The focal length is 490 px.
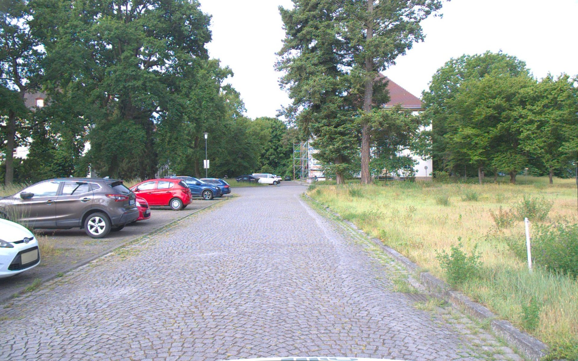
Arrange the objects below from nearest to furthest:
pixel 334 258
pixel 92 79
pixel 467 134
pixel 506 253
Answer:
pixel 506 253
pixel 334 258
pixel 467 134
pixel 92 79

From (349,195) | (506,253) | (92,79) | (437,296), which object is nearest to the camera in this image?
(437,296)

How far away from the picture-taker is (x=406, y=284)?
7.42 metres

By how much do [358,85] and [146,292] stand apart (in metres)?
37.3

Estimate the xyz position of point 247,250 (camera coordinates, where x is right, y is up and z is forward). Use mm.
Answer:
(-989, -1479, 10363)

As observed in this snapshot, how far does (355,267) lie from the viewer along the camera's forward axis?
8383mm

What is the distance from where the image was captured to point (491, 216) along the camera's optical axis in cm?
1638

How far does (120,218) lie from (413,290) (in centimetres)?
910

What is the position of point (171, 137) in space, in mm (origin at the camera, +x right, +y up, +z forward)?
(-13622, 4192, 53967)

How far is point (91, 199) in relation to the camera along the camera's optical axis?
1334cm

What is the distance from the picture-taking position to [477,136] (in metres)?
50.5

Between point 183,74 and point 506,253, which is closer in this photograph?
point 506,253

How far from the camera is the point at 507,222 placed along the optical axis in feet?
42.3

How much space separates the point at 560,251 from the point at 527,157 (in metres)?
44.5

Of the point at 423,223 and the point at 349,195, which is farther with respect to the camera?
the point at 349,195

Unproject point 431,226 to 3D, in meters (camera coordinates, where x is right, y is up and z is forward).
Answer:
(3.81, -1.28, 13.43)

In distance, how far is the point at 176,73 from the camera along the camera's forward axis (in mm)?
61407

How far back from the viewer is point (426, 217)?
1651 cm

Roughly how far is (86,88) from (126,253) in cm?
4723

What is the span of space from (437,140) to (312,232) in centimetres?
5839

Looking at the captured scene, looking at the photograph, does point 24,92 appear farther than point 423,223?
Yes

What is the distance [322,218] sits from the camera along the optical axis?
18.0 m

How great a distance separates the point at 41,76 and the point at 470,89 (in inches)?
1715
